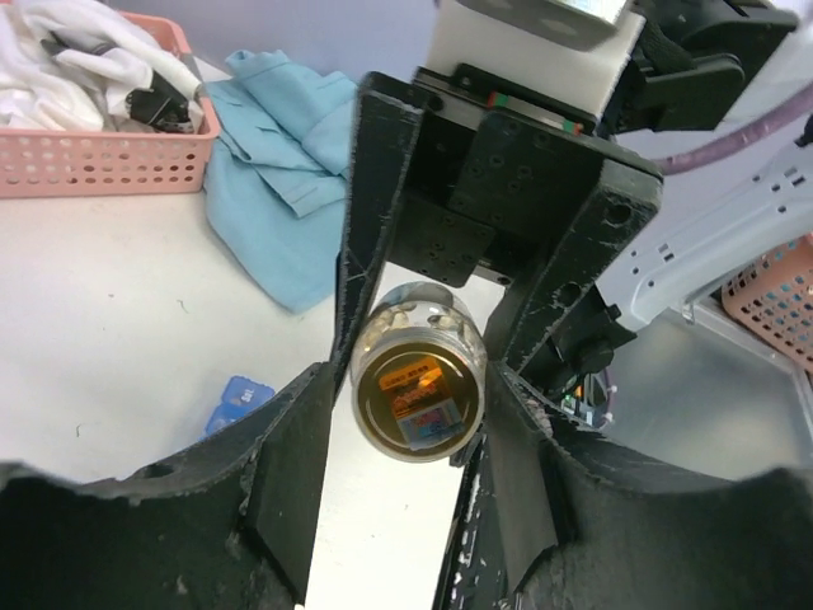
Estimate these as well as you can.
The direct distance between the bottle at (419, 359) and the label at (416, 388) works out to 0.9 centimeters.
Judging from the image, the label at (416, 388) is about 2.6 centimeters long.
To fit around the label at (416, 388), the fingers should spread 1.8 centimeters.
